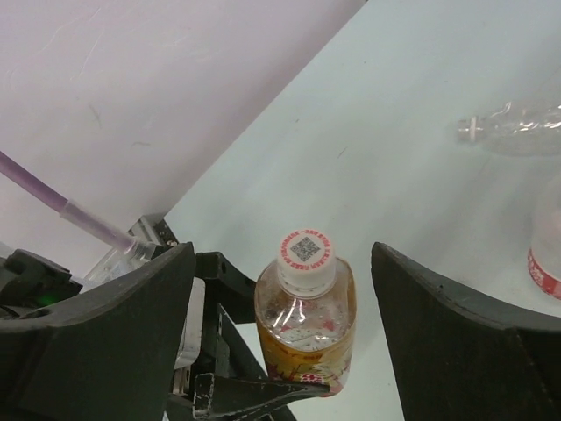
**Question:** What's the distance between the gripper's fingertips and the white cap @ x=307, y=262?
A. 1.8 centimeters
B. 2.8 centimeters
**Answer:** B

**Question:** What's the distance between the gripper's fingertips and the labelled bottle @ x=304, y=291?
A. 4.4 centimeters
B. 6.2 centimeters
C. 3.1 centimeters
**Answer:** A

